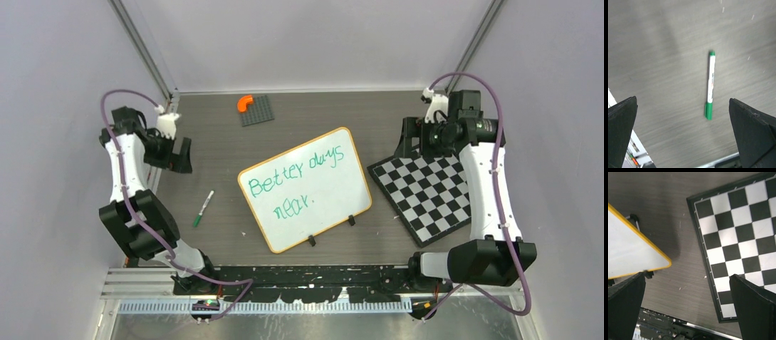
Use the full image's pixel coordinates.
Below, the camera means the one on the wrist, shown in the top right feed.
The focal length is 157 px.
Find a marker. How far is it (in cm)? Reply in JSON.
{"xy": [709, 84], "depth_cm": 30.6}
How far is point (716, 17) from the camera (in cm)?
26.4
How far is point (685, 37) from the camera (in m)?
0.27
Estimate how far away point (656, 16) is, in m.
0.25
